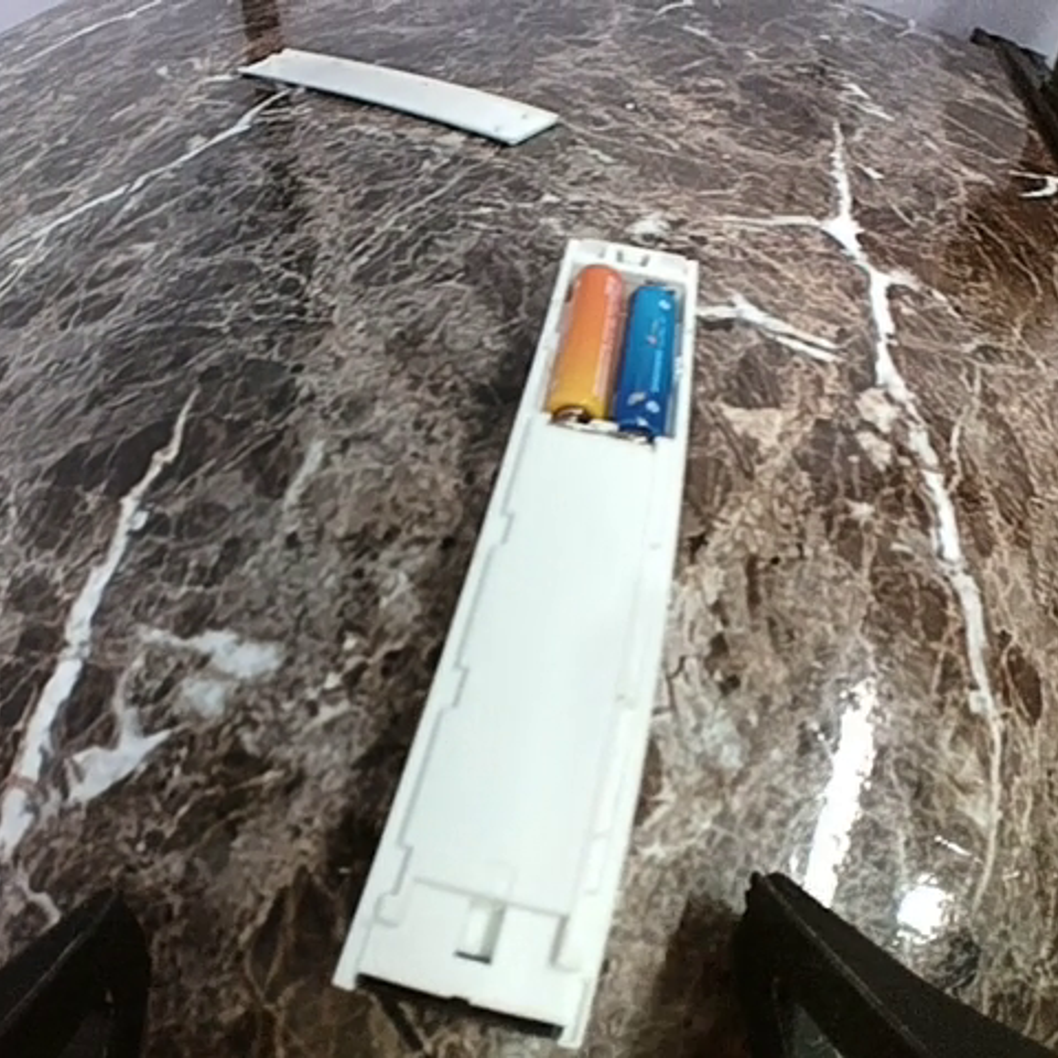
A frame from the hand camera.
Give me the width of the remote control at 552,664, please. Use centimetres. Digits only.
2.9

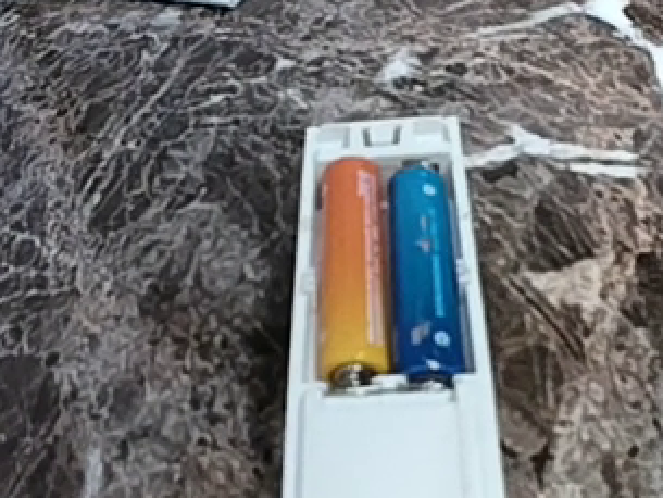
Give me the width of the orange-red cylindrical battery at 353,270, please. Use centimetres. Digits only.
1.1

